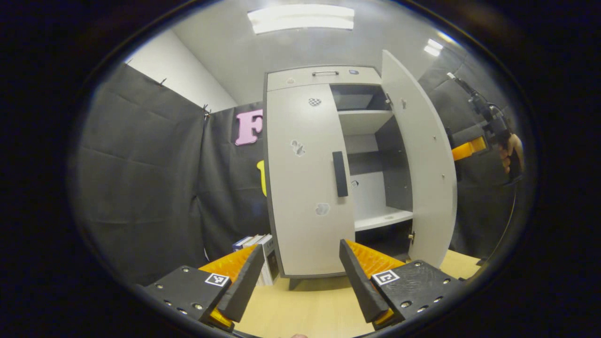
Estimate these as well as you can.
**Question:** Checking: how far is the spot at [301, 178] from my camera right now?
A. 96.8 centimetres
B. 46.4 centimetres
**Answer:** B

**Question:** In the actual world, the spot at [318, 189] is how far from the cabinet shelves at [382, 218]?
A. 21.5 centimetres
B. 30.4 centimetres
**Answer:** B

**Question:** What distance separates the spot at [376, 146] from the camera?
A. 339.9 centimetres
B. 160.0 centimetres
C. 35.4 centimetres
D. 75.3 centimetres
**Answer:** D

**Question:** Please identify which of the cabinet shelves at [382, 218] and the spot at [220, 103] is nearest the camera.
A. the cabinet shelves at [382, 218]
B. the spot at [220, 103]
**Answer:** A

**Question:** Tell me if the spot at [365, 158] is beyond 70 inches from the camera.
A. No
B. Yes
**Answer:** A

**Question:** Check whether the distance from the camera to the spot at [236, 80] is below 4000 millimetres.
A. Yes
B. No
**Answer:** A

